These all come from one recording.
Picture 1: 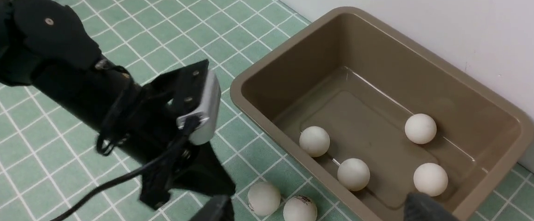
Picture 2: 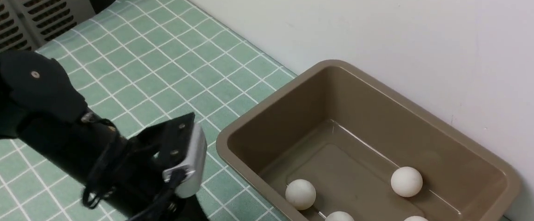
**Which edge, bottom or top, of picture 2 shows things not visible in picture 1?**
Top.

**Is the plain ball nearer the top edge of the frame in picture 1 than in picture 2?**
Yes.

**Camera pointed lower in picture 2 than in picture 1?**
No.

